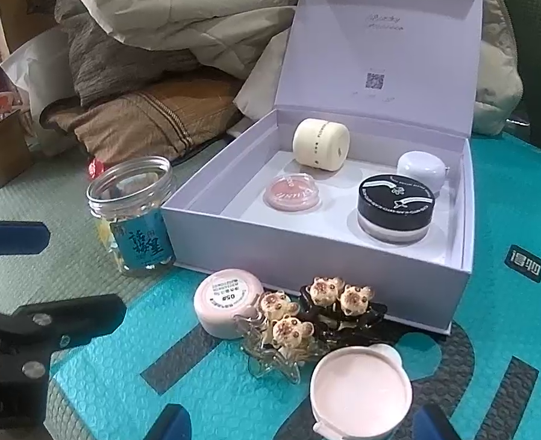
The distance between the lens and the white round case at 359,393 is 7.1 inches.
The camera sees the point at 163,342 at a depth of 9.4 inches.
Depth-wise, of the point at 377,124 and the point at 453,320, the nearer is the point at 453,320.
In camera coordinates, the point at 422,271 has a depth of 8.0 inches.
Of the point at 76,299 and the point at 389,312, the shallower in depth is the point at 76,299.
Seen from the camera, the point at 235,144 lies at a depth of 13.8 inches.
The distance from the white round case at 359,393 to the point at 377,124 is 11.3 inches.
